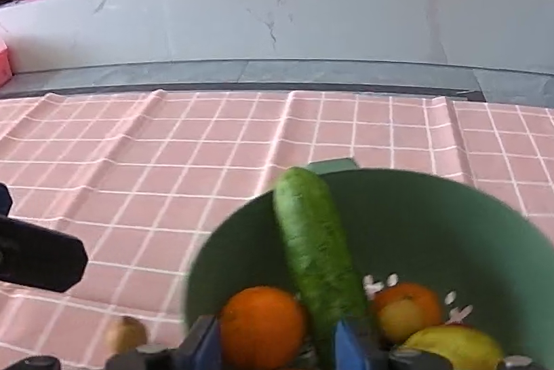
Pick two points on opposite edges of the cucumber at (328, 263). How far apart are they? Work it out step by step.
True size ≈ 3.3 cm
Opposite edges: (291, 276), (351, 255)
Size in the image = √((351 - 291)² + (276 - 255)²) = 64 px
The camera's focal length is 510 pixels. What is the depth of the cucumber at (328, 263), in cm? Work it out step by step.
Distance = focal length × true size / size in the image = 510 × 3.3 / 64 = 26.3 cm
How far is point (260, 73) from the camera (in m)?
1.67
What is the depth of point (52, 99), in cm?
63.4
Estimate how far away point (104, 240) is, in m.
0.40
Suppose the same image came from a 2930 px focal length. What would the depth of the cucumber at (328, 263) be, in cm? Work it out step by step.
Distance = focal length × true size / size in the image = 2930 × 3.3 / 64 = 151.1 cm
